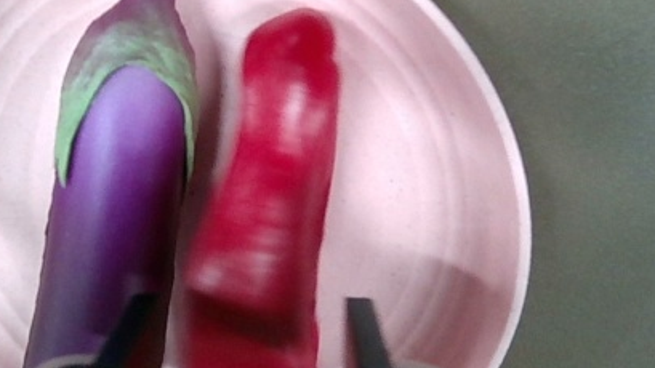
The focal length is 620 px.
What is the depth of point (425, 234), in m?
0.187
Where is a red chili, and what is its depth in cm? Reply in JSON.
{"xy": [271, 210], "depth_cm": 16.2}
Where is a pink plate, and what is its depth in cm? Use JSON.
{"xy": [447, 128], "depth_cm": 17.2}
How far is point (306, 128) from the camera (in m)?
0.160
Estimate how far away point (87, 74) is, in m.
0.161
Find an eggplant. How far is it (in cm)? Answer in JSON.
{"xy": [119, 192], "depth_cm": 16.1}
